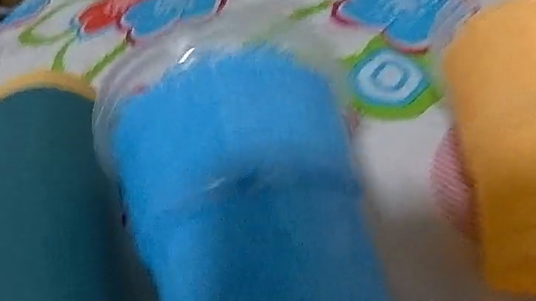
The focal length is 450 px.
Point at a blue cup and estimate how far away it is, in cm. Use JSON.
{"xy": [251, 209], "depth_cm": 9.2}
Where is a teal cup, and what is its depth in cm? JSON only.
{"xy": [23, 230], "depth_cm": 10.4}
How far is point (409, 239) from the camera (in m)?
0.143
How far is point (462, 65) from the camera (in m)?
0.120
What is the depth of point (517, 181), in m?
0.101
